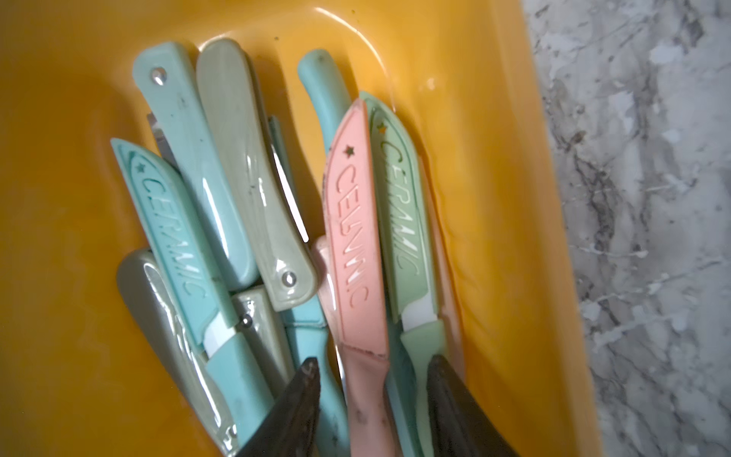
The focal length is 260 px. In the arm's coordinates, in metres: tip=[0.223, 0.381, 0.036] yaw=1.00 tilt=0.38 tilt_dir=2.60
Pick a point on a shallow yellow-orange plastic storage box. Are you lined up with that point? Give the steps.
Shallow yellow-orange plastic storage box: pixel (92, 398)
Spot straight below the gripper: (369, 337)
Error right in the picture ≈ -0.103 m
Error up in the picture ≈ -0.009 m
Picture right, in the arm's axes = (cos(yaw), sin(yaw)) = (cos(1.00), sin(1.00)) = (0.540, 0.841)
Picture up, in the arm's axes = (-sin(yaw), cos(yaw)) = (-0.841, 0.540)
Move = error right × picture right + error up × picture up = -0.103 × (0.540, 0.841) + (-0.009) × (-0.841, 0.540) = (-0.048, -0.091) m
Goal = tip + move = (0.223, 0.381) + (-0.048, -0.091) = (0.175, 0.290) m
Distance to move = √((-0.048)² + (-0.091)²) = 0.103 m
Lined up (within 0.02 m)? 0.103 ≥ 0.02, so no
